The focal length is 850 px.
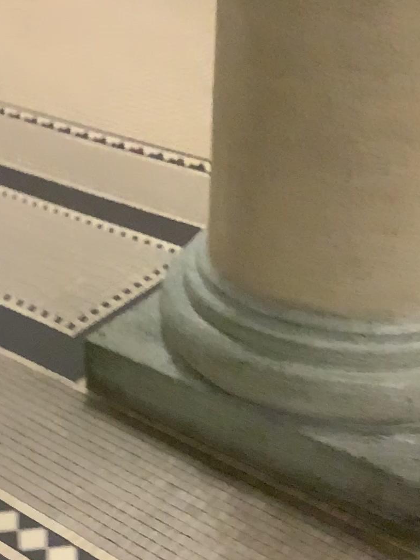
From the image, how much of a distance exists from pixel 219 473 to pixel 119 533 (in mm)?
219

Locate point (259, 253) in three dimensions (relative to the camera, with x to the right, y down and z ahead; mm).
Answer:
(79, -42, 1391)

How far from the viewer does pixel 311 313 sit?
4.51 feet

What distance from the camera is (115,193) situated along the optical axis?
2462mm

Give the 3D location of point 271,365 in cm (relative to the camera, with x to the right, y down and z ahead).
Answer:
(10, 14, 138)

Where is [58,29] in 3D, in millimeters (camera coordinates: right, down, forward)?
(-740, -1225, 4229)

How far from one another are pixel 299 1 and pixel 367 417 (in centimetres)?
62

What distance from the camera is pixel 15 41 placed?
4001mm

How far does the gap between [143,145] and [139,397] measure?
1.42 metres

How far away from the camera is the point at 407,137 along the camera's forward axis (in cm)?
122

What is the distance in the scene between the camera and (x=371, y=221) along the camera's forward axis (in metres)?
1.29

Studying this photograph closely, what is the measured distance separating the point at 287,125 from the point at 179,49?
278cm

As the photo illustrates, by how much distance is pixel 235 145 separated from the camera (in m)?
1.37

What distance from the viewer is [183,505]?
1.36 m

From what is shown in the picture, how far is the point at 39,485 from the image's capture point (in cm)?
138

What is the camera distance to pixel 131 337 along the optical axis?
159 cm
